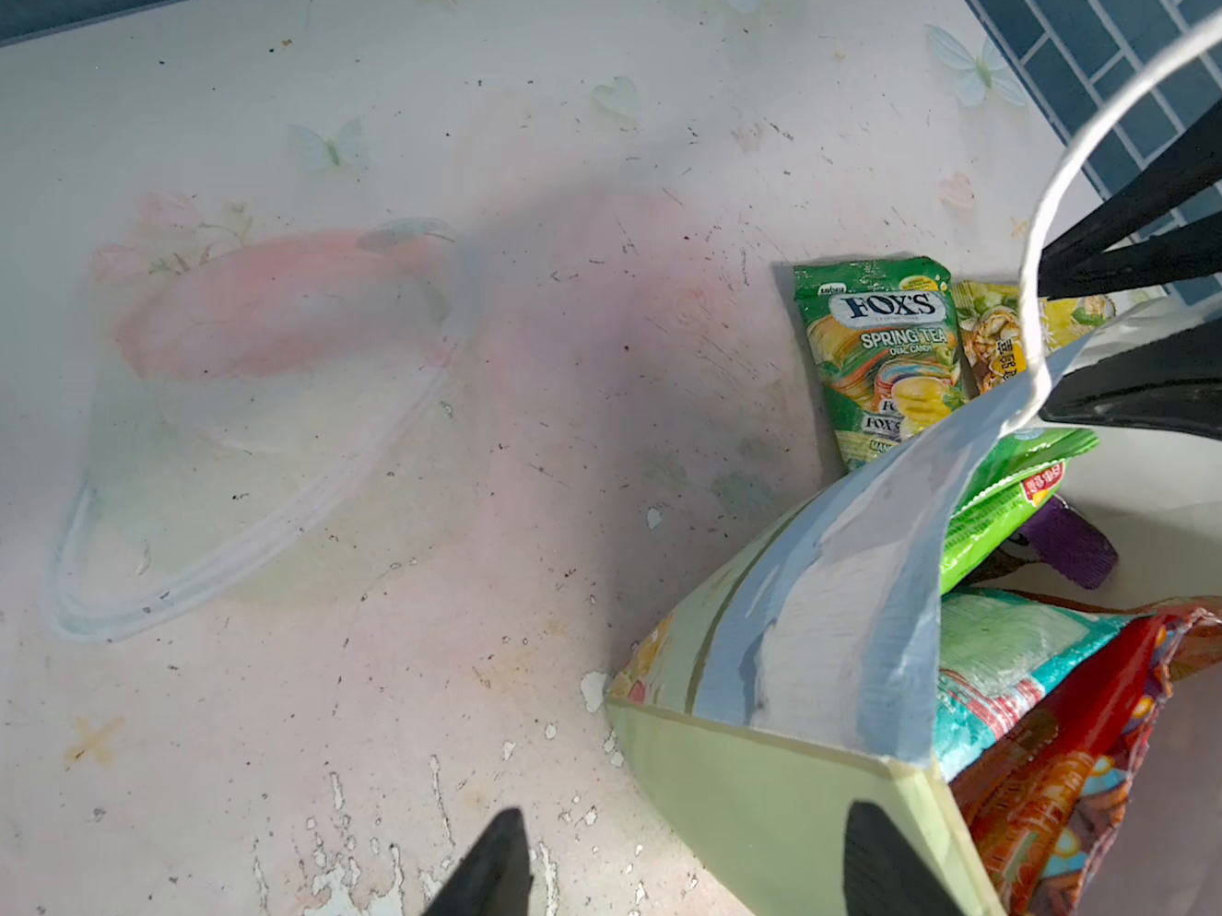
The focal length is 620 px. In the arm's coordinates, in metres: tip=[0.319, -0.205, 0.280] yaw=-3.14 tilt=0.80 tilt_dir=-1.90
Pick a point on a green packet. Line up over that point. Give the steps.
Green packet: pixel (876, 306)
Spot straight below the gripper: (534, 699)
Error right in the picture ≈ 0.215 m
Error up in the picture ≈ 0.240 m
Picture right, in the arm's axes = (cos(yaw), sin(yaw)) = (cos(-3.14), sin(-3.14)) = (-1.000, -0.002)
Picture up, in the arm's axes = (-sin(yaw), cos(yaw)) = (0.002, -1.000)
Move = error right × picture right + error up × picture up = 0.215 × (-1.000, -0.002) + 0.240 × (0.002, -1.000) = (-0.215, -0.240) m
Goal = tip + move = (0.319, -0.205) + (-0.215, -0.240) = (0.104, -0.445) m
Length of the move = √((-0.215)² + (-0.240)²) = 0.322 m
Lined up before the move (within 0.02 m)? 0.322 ≥ 0.02, so no
